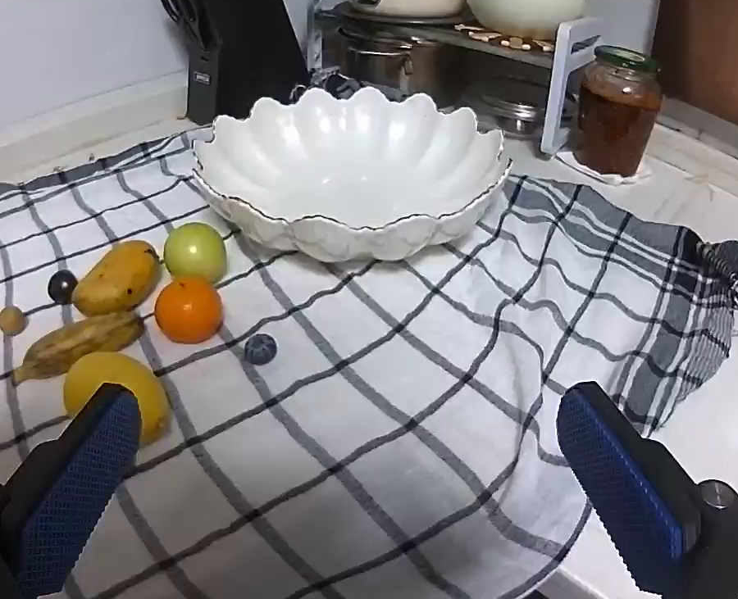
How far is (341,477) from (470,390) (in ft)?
0.328

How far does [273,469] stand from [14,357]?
0.216 meters

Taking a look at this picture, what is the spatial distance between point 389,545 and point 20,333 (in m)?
0.306

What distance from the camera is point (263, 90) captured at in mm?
619

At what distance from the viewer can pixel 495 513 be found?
24.5 cm

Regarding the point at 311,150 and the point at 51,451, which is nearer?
the point at 51,451

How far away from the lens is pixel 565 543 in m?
0.227

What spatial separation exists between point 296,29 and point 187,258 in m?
0.489

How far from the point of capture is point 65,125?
545 millimetres

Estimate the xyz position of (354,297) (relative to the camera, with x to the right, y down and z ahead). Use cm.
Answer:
(-1.1, -0.2, 37.7)

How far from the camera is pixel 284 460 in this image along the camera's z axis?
270 mm

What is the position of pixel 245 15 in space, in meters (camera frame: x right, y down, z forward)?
(-0.151, -0.346, 0.538)

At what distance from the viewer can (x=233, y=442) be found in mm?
277

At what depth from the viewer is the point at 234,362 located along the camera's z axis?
32.3 centimetres

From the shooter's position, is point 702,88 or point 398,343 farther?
point 702,88

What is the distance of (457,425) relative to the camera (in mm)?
292

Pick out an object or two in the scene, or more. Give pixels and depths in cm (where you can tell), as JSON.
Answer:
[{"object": "lemon", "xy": [93, 373]}, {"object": "jar", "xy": [616, 112], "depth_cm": 49.4}]

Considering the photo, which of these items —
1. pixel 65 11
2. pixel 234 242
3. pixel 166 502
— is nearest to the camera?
pixel 166 502
